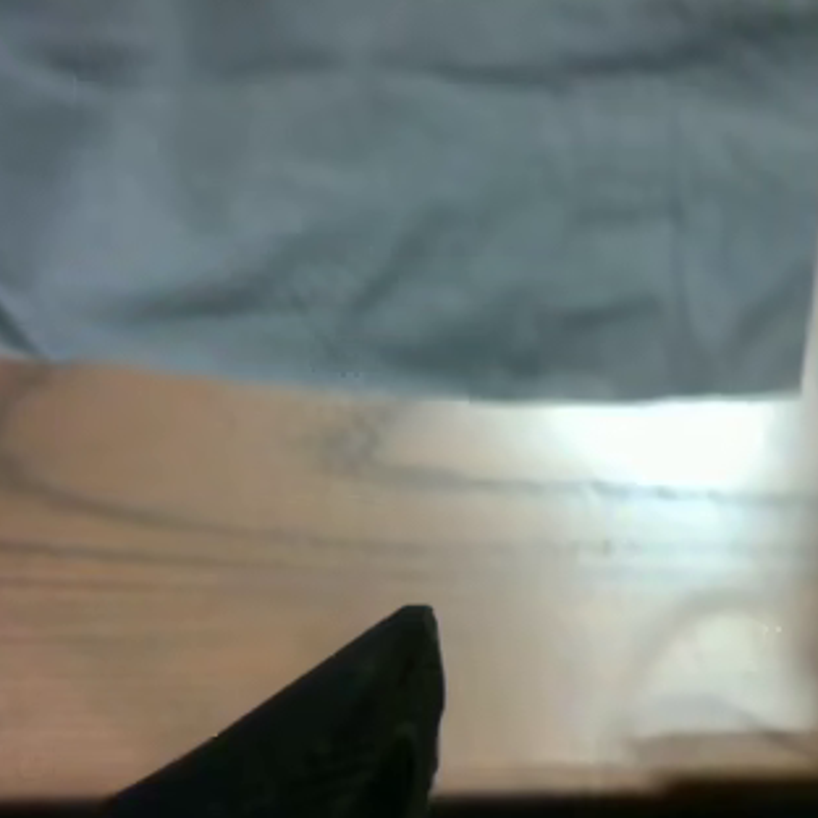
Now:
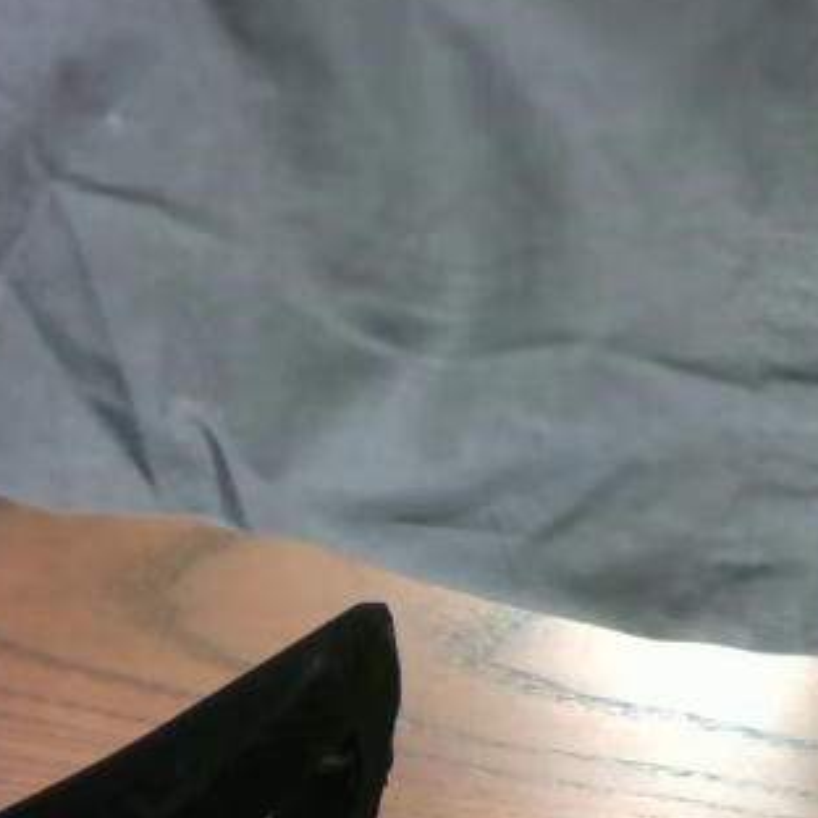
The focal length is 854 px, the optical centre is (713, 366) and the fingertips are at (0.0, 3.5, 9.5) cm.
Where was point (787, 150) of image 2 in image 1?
out of view
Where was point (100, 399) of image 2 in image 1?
out of view
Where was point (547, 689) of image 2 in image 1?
[442, 481]
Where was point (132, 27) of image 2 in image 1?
out of view
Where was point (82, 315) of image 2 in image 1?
out of view
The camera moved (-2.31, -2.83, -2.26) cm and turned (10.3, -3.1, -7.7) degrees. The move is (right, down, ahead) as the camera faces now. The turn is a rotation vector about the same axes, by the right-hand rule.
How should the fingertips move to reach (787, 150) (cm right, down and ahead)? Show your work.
Same point in image 1: out of view, so can't triangulate
Estimated depth: about 17.4 cm
Right of the camera = (x - centre x) * depth / focal length = (787 - 713) * 17.4 / 854 = 1.5 cm
Down from the camera = (y - centre y) * depth / focal length = (150 - 366) * 17.4 / 854 = -4.4 cm
From the fingertips = (right, down, depth) - fingertips = (1.5, -4.4, 17.4) - (0.0, 3.5, 9.5) = (1.5, -7.9, 7.9) cm
Would closing now pinch that exact spot? no
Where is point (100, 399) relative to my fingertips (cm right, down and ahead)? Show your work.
Same point in image 1: out of view, so can't triangulate
Estimated depth: about 21.6 cm
Right of the camera: about -15.7 cm
Down from the camera: about 0.9 cm
From the fingertips = (right, down, depth) - fingertips = (-15.7, 0.9, 21.6) - (0.0, 3.5, 9.5) = (-15.7, -2.6, 12.1) cm
Would closing now pinch that exact spot? no
